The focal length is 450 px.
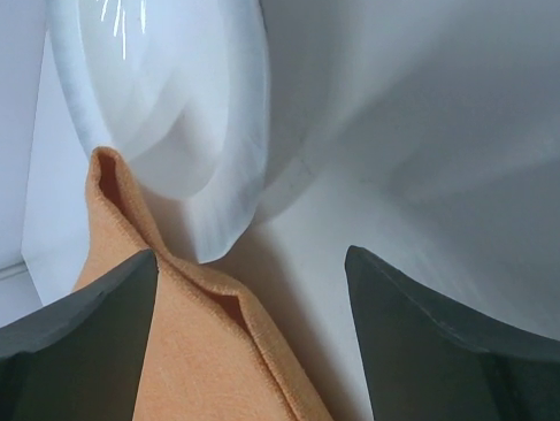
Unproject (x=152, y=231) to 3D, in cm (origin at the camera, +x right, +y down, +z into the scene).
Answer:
(-6.1, 1.0, 21.1)

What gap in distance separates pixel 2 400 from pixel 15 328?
27 millimetres

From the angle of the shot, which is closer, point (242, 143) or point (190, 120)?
point (242, 143)

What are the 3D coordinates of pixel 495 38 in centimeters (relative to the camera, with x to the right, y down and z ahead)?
(5.8, -4.6, 12.2)

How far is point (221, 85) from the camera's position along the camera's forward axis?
0.674 ft

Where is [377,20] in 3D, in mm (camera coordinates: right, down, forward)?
(32, -62, 146)

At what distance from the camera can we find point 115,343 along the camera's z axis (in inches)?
4.06

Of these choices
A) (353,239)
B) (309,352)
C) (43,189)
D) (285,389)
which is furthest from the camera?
(43,189)

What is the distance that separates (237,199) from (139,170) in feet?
0.35

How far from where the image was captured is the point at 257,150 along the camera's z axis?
0.16 meters

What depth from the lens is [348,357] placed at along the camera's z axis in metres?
0.21

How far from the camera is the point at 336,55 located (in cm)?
16.3

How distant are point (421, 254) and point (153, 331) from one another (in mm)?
310

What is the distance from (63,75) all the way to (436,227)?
24.3 centimetres

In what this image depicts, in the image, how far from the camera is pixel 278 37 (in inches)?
7.15

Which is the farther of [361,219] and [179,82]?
[179,82]

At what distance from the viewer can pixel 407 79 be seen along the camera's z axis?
0.476ft

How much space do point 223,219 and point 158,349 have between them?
0.27 metres

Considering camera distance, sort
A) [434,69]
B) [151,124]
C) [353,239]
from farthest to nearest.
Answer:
1. [151,124]
2. [353,239]
3. [434,69]

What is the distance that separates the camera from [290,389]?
8.22 inches

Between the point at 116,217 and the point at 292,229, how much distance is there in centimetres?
8.2

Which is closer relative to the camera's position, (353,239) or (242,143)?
(242,143)

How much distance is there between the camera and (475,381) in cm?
6.8
